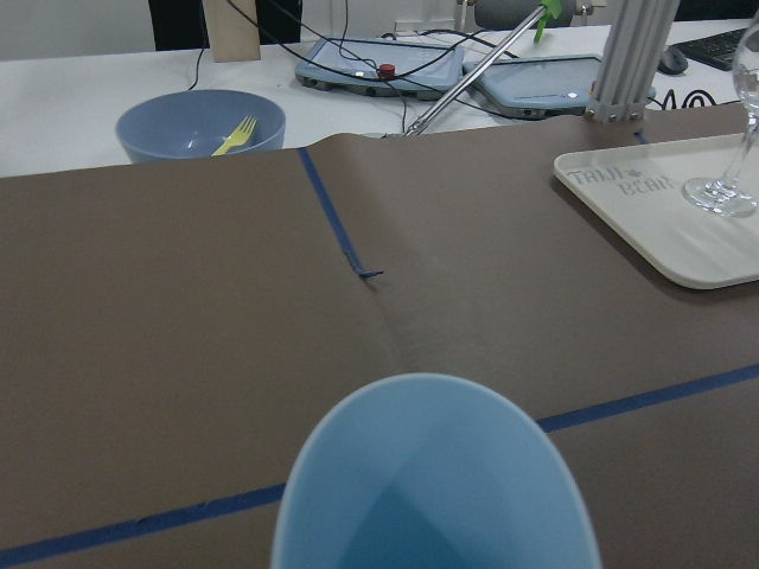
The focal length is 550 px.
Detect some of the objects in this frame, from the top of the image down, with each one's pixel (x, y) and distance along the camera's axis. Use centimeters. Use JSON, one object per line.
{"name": "black keyboard", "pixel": [716, 51], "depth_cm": 120.3}
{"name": "blue bowl", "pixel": [183, 125], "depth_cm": 71.5}
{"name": "yellow fork", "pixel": [242, 133], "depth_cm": 72.6}
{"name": "white tray", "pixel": [636, 190], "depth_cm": 55.7}
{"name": "clear wine glass", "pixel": [722, 196], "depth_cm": 54.4}

